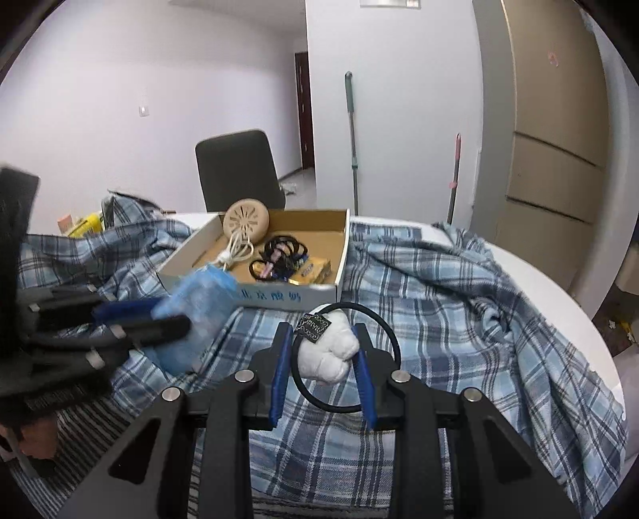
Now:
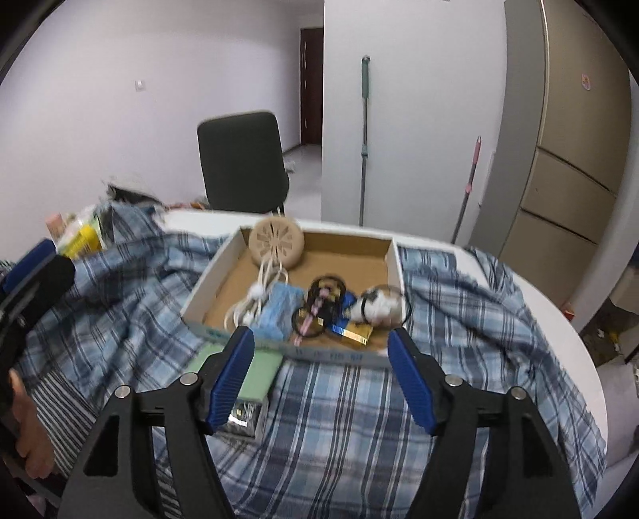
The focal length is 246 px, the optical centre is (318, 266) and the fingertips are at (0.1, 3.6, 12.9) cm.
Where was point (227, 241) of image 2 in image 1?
[205, 223]
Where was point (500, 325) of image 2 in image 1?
[457, 272]
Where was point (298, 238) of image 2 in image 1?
[262, 216]
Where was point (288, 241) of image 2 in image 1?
[254, 220]
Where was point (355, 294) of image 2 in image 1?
[306, 248]
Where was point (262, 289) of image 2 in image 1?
[229, 255]
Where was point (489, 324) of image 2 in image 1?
[444, 273]
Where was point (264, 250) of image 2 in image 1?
[235, 229]
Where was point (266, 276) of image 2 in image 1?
[234, 246]
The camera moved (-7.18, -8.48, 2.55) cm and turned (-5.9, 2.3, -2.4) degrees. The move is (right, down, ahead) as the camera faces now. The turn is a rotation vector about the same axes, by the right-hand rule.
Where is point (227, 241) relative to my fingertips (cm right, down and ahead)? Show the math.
Match in image 1: (205, 223)
Lens distortion: too large to triangulate
Estimated depth ≈ 34.4 cm
Right of the camera ≈ -13.4 cm
Down from the camera ≈ -3.7 cm
Offset = (right, down, depth) - fingertips = (-13.4, -3.7, 34.4) - (0.1, 3.6, 12.9) = (-13.5, -7.3, 21.5) cm
If I closed now, would that point be between the fingertips? no
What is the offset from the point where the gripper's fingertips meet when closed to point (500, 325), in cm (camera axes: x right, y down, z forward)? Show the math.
Match in image 1: (457, 272)
Lens distortion: too large to triangulate
Estimated depth ≈ 23.3 cm
Right of the camera ≈ 22.2 cm
Down from the camera ≈ 7.2 cm
Offset = (right, down, depth) - fingertips = (22.2, 7.2, 23.3) - (0.1, 3.6, 12.9) = (22.1, 3.6, 10.4) cm
If I closed now, would that point be between the fingertips? no
